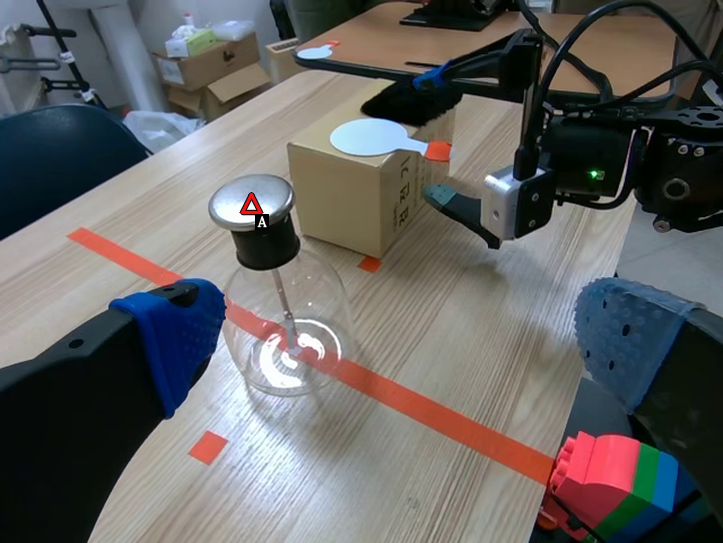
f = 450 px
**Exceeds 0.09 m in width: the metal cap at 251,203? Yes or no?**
No.

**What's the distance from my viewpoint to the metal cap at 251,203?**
About 0.246 m.

